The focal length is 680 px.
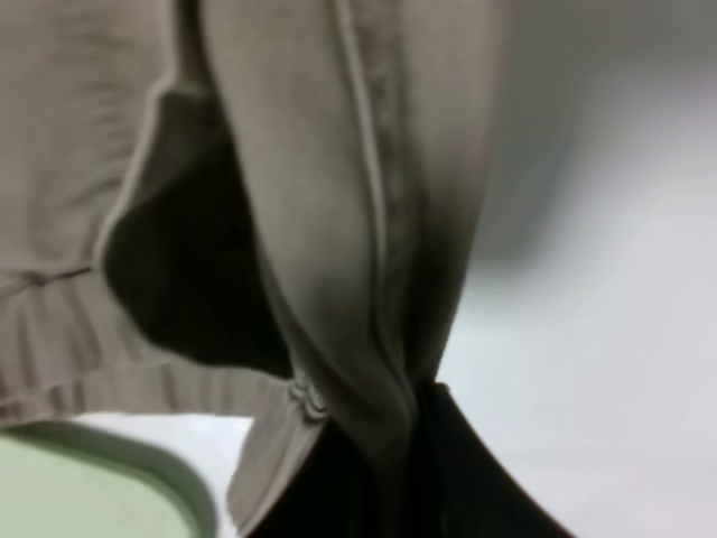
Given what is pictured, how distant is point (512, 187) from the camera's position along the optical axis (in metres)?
0.239

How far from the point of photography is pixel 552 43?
0.225m

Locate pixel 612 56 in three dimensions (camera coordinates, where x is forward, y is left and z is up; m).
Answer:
(0.223, -0.083, 0.068)

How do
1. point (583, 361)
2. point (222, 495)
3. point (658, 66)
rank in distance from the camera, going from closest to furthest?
1. point (658, 66)
2. point (583, 361)
3. point (222, 495)

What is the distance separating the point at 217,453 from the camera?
288 mm

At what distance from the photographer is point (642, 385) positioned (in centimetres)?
25.0

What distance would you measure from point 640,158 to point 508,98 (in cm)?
4.9

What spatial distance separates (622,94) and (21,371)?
25.3 cm

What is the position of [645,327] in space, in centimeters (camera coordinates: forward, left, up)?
(24.5, -10.3, -2.2)

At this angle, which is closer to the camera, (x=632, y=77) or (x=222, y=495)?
(x=632, y=77)

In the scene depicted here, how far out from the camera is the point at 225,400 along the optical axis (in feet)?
0.908

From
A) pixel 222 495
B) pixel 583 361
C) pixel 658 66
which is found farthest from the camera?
pixel 222 495

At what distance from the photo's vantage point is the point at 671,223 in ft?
0.769

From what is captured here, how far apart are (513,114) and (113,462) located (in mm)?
214

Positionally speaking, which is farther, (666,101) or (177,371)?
(177,371)

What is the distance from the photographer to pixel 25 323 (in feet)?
0.924

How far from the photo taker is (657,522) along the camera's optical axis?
10.34 inches

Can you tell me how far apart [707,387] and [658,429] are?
0.077ft

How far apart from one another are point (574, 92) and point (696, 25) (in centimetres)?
4.1

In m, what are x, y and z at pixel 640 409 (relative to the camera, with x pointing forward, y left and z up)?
(0.253, -0.104, -0.053)

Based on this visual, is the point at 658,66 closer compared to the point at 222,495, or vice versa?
the point at 658,66

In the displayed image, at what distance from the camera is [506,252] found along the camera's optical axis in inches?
9.68
